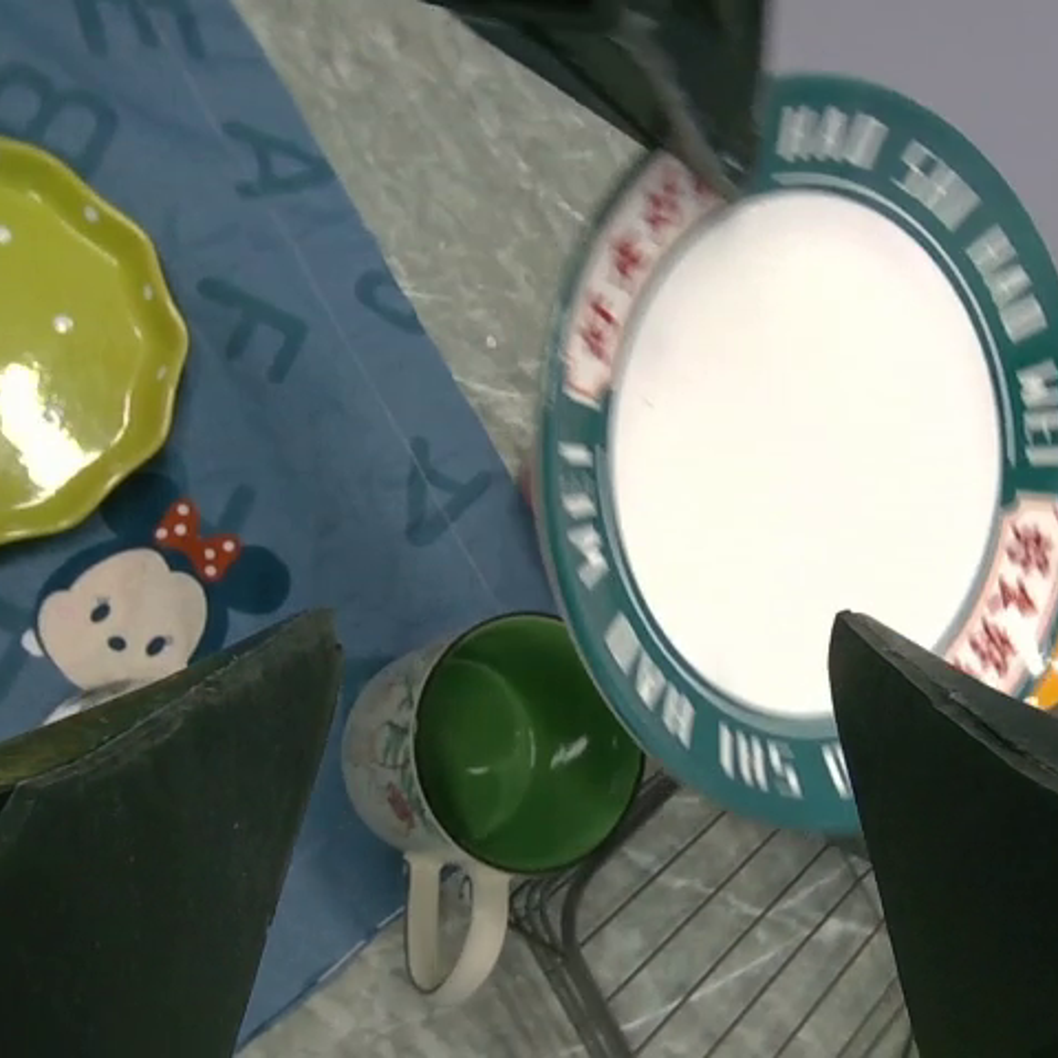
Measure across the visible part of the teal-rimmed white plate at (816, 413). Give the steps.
Physical size ~ 19.4 cm
Edges: (773, 822), (858, 82)
Apparent size = sqrt((858 - 773)**2 + (822 - 82)**2) = 745 px
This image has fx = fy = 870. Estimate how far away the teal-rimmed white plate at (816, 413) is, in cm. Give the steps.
Distance = focal length * physical size / apparent size = 870 * 19.4 / 745 = 22.7 cm
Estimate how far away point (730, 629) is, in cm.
23.0
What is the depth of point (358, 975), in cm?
38.8
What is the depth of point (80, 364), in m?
0.383
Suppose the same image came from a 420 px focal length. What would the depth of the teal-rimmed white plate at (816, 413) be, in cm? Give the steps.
Distance = focal length * physical size / apparent size = 420 * 19.4 / 745 = 10.9 cm
